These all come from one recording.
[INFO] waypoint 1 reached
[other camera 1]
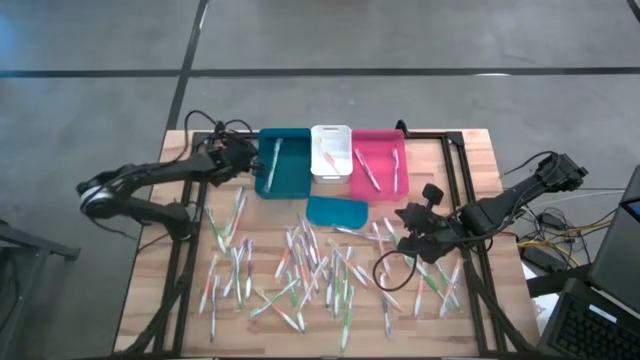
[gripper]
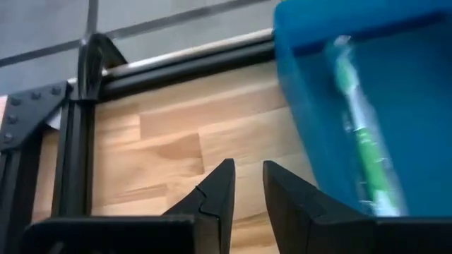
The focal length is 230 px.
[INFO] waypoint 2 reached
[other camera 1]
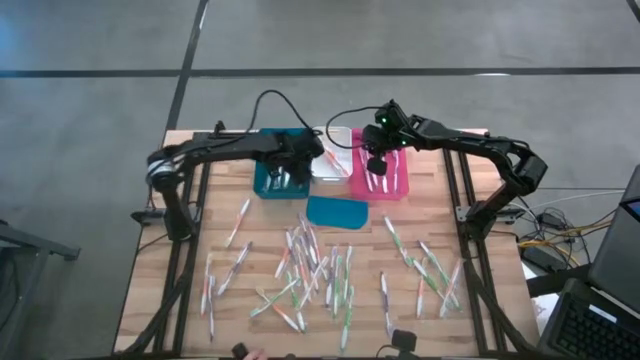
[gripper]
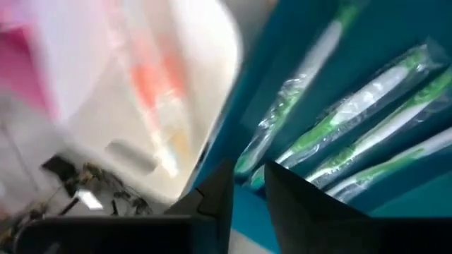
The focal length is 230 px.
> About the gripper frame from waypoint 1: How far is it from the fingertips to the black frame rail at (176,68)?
Something like 15.7 cm.
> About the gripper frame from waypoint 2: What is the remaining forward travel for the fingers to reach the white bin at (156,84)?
It's 10.4 cm.
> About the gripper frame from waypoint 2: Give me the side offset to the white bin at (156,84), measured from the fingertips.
7.3 cm left, approximately.
